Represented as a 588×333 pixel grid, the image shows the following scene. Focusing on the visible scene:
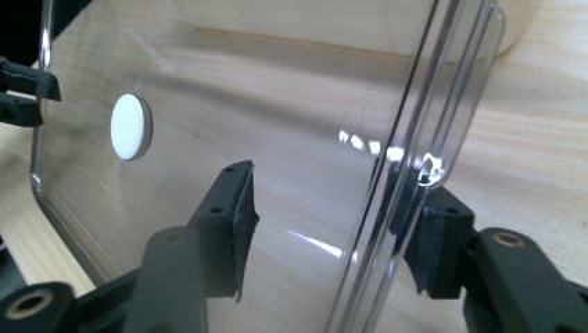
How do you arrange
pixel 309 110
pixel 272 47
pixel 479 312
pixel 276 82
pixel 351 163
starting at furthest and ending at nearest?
pixel 272 47
pixel 276 82
pixel 309 110
pixel 351 163
pixel 479 312

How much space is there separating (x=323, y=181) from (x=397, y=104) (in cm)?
5.8

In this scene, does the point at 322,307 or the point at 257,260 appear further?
the point at 257,260

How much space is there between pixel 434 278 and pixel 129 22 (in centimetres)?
43.7

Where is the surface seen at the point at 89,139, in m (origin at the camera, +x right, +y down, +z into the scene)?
(-0.193, -0.025, 0.282)

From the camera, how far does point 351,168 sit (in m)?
0.158

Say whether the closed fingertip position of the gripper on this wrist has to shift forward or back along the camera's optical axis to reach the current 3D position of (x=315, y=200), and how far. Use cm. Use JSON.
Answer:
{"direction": "forward", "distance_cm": 4.5}

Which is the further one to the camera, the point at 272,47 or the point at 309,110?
the point at 272,47

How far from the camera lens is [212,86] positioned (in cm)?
24.0

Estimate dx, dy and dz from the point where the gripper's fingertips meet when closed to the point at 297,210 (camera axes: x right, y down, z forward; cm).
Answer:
(-0.7, 1.7, 4.6)

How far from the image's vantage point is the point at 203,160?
0.204 m

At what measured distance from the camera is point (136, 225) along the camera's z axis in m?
0.203

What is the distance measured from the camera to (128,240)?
20.0cm

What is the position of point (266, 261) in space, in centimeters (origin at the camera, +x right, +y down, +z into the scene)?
(-1.3, 4.8, 15.1)

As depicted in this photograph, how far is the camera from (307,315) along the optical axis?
0.131 m

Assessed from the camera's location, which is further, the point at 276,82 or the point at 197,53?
the point at 197,53

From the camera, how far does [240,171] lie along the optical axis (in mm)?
95

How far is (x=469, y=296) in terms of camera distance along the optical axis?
0.224ft

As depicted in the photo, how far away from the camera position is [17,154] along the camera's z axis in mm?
329

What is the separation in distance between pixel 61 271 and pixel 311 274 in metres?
0.185

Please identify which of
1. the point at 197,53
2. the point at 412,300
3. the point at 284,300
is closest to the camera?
the point at 412,300

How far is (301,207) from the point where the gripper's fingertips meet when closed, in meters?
0.048

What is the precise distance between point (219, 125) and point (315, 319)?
5.63 inches

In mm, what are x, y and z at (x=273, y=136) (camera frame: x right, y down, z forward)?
(-12, -18, 189)

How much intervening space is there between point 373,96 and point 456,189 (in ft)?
0.233

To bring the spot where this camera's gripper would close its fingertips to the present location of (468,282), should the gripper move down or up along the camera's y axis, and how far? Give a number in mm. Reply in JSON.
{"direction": "down", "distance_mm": 20}

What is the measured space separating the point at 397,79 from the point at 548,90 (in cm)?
6.9
